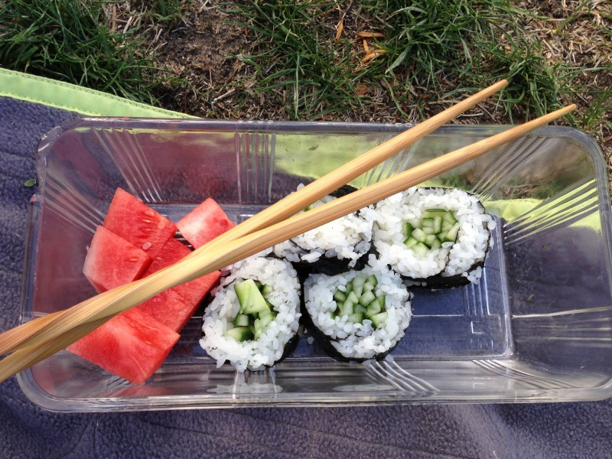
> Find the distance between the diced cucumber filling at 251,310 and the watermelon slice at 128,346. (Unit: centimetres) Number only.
4.6
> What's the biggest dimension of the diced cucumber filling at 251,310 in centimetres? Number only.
2.3
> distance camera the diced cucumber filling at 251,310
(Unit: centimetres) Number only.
30.1
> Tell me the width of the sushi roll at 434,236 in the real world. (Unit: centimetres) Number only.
4.6
